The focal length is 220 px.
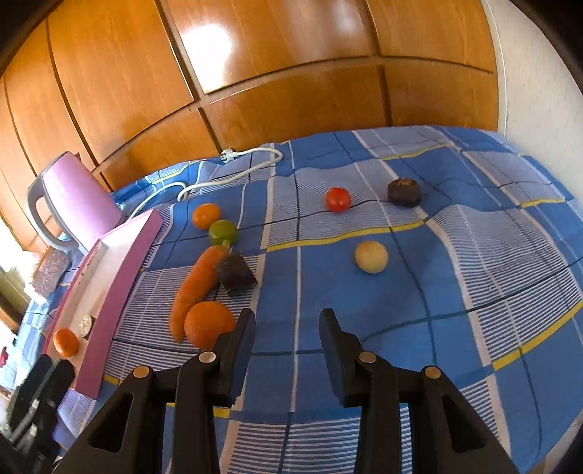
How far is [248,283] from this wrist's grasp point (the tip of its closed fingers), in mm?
65

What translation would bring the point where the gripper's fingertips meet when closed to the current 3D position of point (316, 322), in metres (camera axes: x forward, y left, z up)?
(0.027, -0.021, -0.013)

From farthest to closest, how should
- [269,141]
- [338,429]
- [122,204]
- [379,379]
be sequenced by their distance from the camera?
1. [122,204]
2. [269,141]
3. [338,429]
4. [379,379]

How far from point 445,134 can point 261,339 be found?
1.555ft

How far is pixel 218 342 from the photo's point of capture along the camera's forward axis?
88 millimetres

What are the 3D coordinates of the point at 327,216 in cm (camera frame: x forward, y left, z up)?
(24.0, -4.6, 4.1)

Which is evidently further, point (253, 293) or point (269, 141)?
point (269, 141)

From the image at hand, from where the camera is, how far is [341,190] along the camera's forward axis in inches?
9.18

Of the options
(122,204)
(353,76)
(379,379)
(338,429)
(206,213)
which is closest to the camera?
(379,379)

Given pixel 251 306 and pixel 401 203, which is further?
pixel 401 203

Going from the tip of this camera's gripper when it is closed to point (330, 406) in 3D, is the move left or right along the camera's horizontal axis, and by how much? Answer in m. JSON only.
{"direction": "right", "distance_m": 0.025}

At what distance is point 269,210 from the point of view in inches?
10.98

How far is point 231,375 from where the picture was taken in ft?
0.230

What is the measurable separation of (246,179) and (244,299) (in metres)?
0.231

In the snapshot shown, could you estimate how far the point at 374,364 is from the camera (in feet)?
0.230

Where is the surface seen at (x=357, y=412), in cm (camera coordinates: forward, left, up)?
(10.0, -4.1, -9.1)

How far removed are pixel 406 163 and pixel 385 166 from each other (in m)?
0.034

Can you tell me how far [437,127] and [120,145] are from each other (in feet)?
2.520

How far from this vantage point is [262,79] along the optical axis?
0.352 m

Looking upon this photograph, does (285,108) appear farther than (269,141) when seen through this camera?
No

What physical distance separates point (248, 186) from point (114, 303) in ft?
0.838

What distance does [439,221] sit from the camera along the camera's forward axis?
0.569 ft

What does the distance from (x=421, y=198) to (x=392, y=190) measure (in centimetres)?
3.5

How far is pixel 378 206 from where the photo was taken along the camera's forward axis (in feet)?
0.754

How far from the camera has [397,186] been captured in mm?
216

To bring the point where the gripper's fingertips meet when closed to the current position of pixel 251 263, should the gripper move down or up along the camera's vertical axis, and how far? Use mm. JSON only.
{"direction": "up", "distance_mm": 27}

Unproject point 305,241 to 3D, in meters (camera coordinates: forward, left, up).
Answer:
(0.222, -0.020, 0.012)
